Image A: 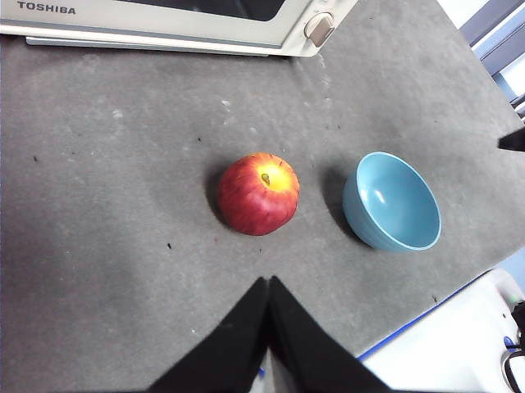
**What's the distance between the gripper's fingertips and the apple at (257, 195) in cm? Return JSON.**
{"answer_cm": 19.6}

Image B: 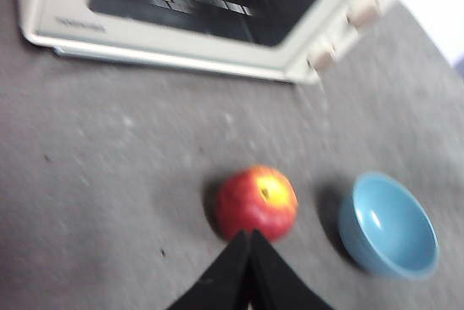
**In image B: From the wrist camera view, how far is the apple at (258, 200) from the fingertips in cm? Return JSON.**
{"answer_cm": 21.1}

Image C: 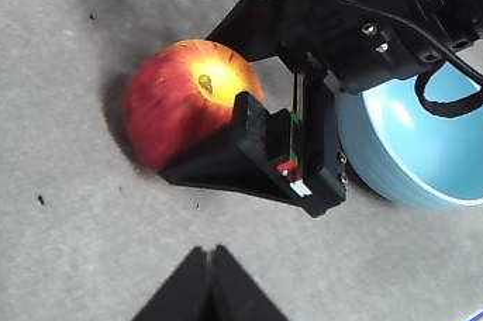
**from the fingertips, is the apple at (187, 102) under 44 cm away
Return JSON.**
{"answer": true}

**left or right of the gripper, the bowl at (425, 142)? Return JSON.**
{"answer": "right"}

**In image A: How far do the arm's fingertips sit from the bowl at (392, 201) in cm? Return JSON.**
{"answer_cm": 38.4}

